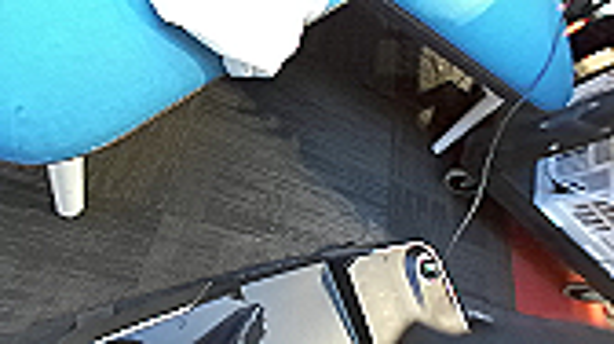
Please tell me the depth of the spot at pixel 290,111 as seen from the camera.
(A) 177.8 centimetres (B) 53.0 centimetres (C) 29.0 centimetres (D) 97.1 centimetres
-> (D) 97.1 centimetres
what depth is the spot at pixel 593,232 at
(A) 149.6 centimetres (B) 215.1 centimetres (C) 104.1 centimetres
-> (C) 104.1 centimetres
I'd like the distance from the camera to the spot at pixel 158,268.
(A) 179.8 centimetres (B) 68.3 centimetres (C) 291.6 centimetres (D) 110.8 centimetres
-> (B) 68.3 centimetres
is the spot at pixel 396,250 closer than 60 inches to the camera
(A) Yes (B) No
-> (A) Yes
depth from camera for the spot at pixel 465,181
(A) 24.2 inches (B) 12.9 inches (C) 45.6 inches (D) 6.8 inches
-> (C) 45.6 inches
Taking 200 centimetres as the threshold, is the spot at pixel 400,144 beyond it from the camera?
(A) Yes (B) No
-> (B) No
